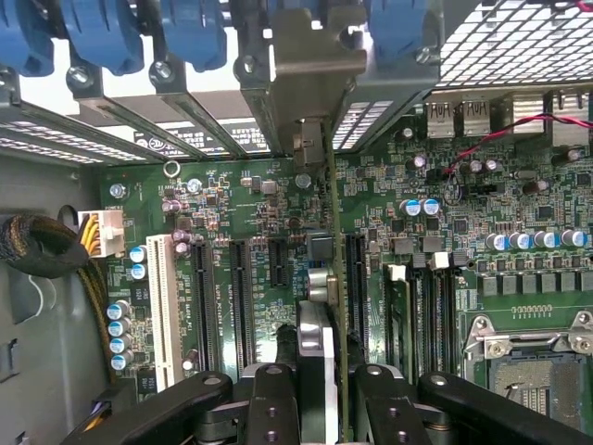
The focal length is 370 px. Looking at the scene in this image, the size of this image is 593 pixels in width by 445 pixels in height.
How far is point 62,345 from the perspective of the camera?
0.171 m

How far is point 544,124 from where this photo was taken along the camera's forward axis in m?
0.165

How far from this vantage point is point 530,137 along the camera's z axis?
17.4 cm

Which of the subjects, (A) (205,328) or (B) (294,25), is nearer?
(B) (294,25)

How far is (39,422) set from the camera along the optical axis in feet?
0.507

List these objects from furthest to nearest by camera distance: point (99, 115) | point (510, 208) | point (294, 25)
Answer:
point (510, 208) → point (99, 115) → point (294, 25)

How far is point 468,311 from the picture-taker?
197 millimetres

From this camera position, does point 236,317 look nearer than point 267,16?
No

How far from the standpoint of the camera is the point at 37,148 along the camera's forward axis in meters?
0.138

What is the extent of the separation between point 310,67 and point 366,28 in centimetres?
1.4

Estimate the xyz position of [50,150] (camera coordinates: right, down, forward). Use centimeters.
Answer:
(-9.8, -3.0, 14.5)

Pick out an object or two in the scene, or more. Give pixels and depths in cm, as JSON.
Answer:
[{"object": "motherboard", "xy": [232, 213], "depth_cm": 19.6}]

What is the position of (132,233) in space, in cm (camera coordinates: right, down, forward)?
(-8.9, 0.3, 19.7)

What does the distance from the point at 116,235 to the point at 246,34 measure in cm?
13.8

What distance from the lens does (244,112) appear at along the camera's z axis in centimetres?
11.1

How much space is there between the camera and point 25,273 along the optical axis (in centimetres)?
14.8

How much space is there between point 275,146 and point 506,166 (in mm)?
125

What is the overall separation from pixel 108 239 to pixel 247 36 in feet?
0.447
